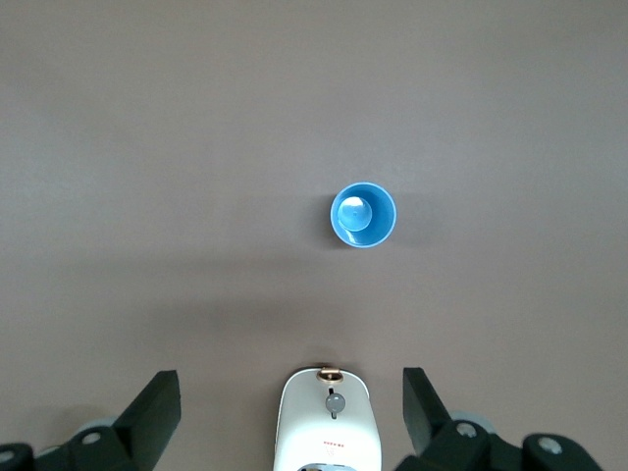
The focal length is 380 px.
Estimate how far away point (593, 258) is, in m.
0.586
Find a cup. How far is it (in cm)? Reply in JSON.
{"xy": [363, 215], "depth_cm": 57.1}
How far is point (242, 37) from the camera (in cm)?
56.0
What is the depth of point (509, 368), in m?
0.602
